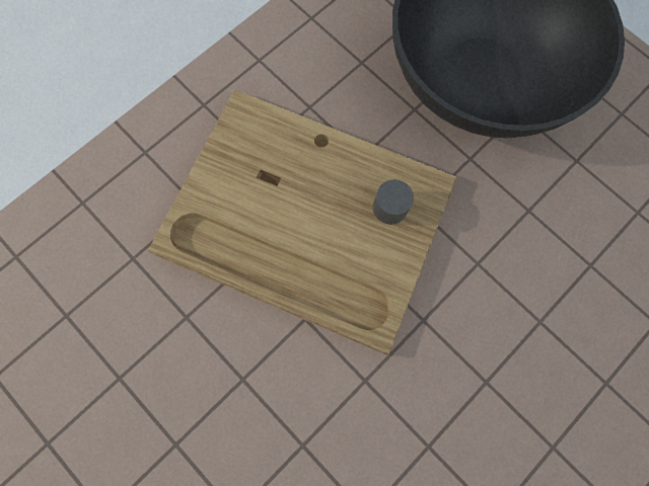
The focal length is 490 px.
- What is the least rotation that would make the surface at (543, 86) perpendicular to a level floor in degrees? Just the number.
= 52
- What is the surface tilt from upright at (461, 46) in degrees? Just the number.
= 89
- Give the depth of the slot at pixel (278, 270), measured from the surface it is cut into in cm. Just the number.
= 0.8
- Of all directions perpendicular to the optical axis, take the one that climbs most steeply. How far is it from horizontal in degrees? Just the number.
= 15
